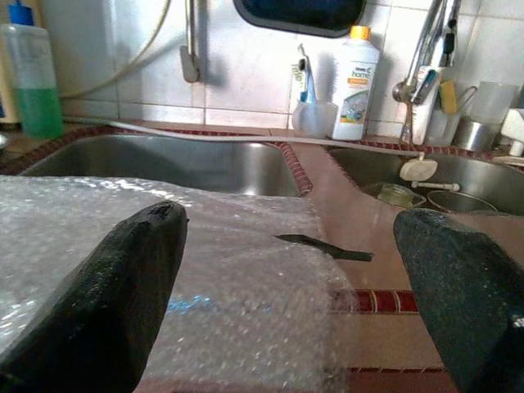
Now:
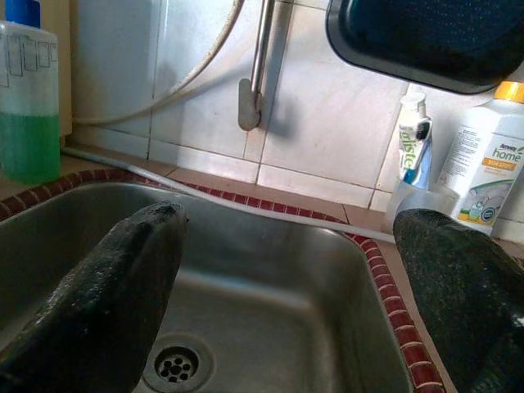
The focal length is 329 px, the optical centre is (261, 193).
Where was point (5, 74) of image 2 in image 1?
[20, 61]
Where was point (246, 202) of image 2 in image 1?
[200, 134]
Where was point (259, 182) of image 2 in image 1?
[207, 122]
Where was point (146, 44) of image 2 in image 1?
[103, 29]
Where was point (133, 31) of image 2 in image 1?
[90, 20]
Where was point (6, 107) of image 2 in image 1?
[24, 84]
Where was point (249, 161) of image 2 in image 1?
[196, 108]
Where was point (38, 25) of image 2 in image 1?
[33, 24]
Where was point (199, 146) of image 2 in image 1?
[157, 102]
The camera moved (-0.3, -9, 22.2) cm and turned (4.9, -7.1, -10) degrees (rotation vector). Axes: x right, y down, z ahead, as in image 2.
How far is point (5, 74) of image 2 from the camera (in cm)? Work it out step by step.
Same point in image 1: (20, 61)
Lens distortion: small
Without the rotation = (20, 61) rotated by (-4.9, 7.1, 10) degrees = (105, 69)
Disparity in x = 105 - 5 = 100 px
Pixels from centre = 105 - 261 = -156 px
Depth = (focal length × move right - pixels from centre × move ahead) / disparity = (329 × (-0.3) - (-156) × 22.2) / 100 = (-98.7 - (-3463.2)) / 100 = 3364.5 / 100 = 33.6 cm
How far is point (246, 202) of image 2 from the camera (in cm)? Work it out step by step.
Same point in image 1: (200, 134)
Lens distortion: small
Without the rotation = (200, 134) rotated by (-4.9, 7.1, 10) degrees = (250, 157)
Disparity in y = 157 - 202 = -45 px
Pixels from centre = 157 - 193 = -36 px
Depth = (focal length × move down - pixels from centre × move ahead) / disparity = (329 × (-9) - (-36) × 22.2) / (-45) = (-2961 - (-799.2)) / (-45) = -2161.8 / (-45) = 48.0 cm
